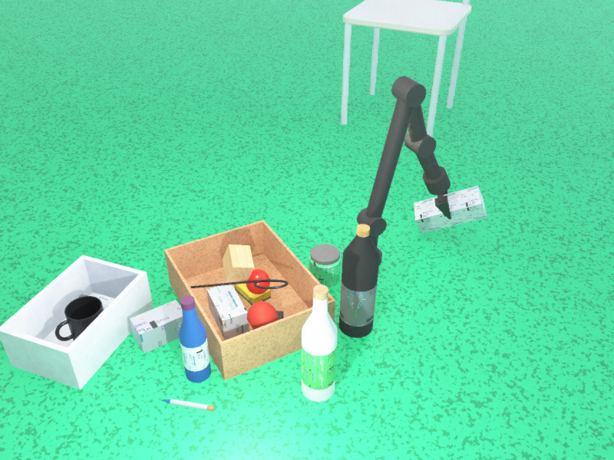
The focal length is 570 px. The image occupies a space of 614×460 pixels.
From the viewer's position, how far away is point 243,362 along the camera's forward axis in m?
1.339

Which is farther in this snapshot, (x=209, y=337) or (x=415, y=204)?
(x=415, y=204)

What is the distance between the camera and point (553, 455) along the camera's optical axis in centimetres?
118.4

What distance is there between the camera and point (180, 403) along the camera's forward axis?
127.3cm

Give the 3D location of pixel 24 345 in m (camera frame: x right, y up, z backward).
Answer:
(-0.641, -0.262, -1.296)

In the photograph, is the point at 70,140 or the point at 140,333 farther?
the point at 70,140

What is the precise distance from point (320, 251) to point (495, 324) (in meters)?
0.502

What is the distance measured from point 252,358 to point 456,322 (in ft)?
1.791

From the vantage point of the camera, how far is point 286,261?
1588 millimetres

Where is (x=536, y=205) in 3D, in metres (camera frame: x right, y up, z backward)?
(0.792, 0.086, -1.978)

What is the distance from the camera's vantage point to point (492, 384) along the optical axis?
4.382 ft

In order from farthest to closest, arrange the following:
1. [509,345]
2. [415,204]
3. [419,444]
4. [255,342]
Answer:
[415,204] → [509,345] → [255,342] → [419,444]

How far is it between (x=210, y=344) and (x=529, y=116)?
191.8 centimetres

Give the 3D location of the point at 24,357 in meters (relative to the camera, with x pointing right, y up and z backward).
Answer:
(-0.654, -0.296, -1.326)

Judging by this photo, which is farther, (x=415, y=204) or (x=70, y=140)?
(x=70, y=140)

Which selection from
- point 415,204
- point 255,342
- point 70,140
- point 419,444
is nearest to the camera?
point 419,444

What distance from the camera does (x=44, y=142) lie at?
7.679ft

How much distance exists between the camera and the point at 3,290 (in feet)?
5.234

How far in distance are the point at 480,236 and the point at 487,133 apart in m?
0.793

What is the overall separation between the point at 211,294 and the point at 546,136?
5.494 ft

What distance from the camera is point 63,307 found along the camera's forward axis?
148.5 centimetres

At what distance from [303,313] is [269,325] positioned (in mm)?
89

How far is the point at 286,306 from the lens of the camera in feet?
5.069
